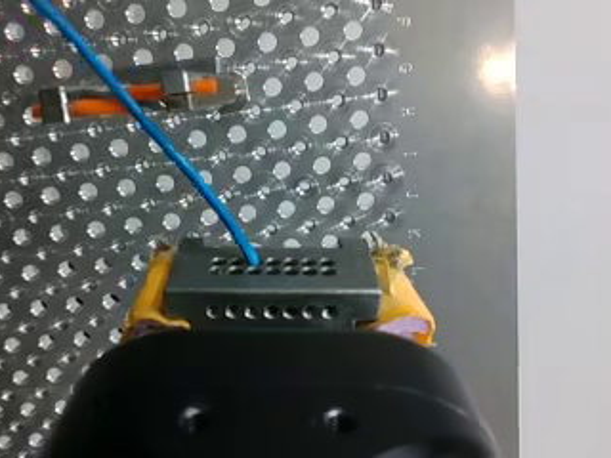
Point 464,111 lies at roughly 31 cm from the camera.
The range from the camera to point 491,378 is 34 cm.
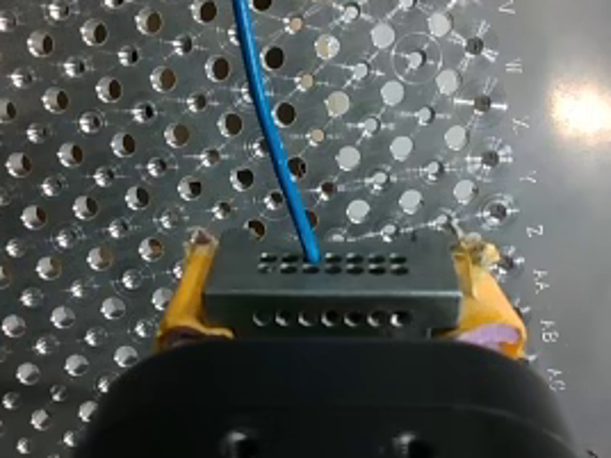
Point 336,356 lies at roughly 8 cm from the camera.
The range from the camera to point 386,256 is 12 cm.
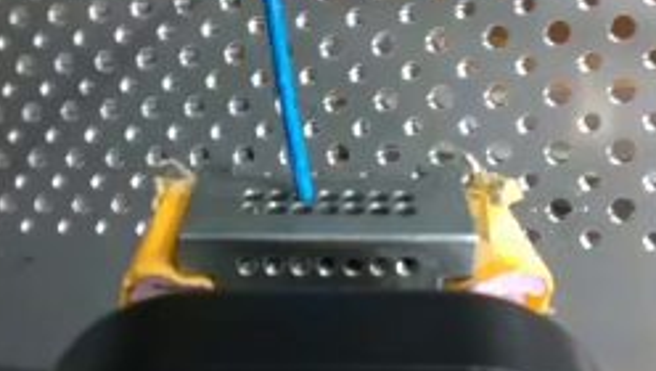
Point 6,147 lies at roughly 36 cm from the camera.
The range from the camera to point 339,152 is 31 cm.
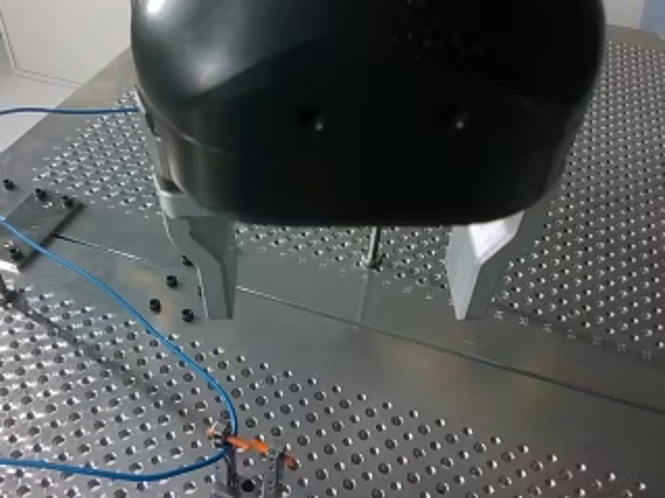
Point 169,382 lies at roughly 48 cm from the camera.
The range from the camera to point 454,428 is 47 cm.
